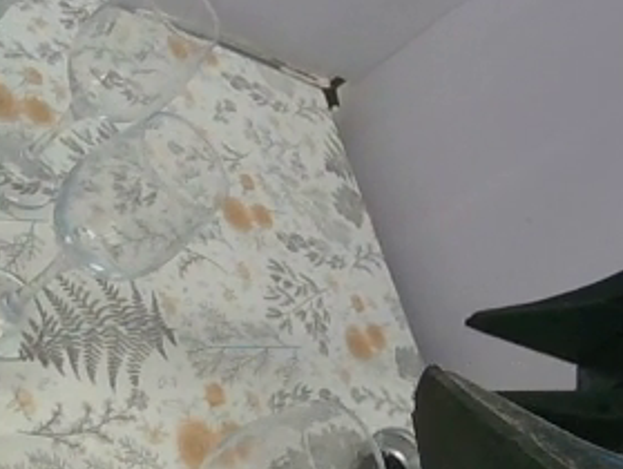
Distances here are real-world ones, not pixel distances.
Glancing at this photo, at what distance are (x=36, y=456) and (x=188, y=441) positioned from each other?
139 millimetres

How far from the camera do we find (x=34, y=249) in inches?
24.43

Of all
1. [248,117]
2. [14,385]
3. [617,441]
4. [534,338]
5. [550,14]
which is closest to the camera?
[617,441]

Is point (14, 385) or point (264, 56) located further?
point (264, 56)

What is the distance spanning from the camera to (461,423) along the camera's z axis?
13.2 centimetres

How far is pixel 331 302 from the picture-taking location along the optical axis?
2.932ft

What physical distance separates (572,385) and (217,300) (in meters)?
0.39

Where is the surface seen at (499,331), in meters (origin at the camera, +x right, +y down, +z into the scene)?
(0.119, 0.063, 0.590)

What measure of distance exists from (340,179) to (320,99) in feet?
0.41

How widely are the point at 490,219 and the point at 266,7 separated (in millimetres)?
345

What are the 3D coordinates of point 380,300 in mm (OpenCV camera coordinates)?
(73, 72, 974)

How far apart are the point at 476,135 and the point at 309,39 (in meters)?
0.23

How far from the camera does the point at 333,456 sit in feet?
2.48

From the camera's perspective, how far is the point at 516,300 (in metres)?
0.98

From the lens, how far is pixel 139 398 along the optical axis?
2.062 ft

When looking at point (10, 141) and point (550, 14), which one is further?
point (550, 14)

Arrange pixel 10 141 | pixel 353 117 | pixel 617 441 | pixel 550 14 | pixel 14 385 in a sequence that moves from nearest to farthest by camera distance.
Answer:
pixel 617 441 < pixel 14 385 < pixel 10 141 < pixel 550 14 < pixel 353 117

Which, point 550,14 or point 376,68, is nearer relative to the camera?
point 550,14

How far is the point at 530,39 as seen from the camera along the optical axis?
103.9 centimetres

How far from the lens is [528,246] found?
38.67 inches

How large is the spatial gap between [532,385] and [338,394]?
9.18 inches

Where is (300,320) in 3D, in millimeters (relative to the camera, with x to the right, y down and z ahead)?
(-12, 81, 835)

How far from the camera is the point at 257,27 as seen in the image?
3.412 feet
